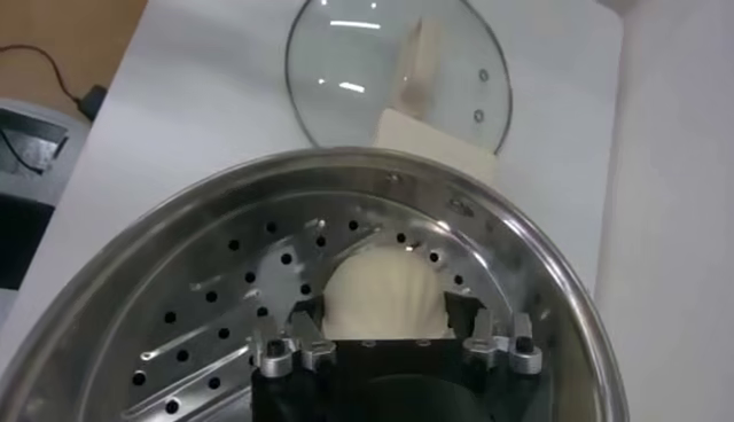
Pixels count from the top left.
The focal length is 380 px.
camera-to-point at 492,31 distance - 20 inches.
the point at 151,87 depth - 15 inches.
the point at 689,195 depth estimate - 16 inches.
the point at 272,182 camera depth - 9 inches.
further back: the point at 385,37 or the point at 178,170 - The point at 385,37.
